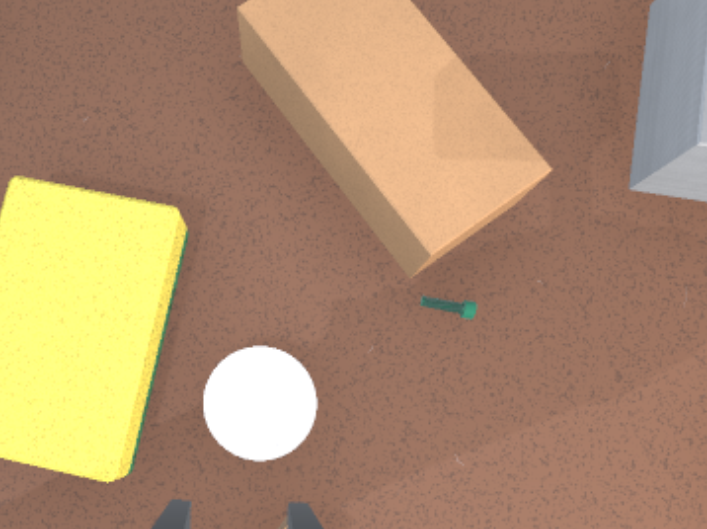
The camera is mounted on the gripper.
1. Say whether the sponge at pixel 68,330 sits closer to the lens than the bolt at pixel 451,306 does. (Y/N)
Y
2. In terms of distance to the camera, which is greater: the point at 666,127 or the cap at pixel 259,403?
That's the point at 666,127.
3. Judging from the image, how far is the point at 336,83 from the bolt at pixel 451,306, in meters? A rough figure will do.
The distance is about 0.10 meters.
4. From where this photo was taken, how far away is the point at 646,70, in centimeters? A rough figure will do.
Somewhere near 31 centimeters.
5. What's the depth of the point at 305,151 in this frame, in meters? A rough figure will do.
It's 0.28 meters away.
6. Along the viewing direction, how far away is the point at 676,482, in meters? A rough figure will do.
Approximately 0.26 meters.
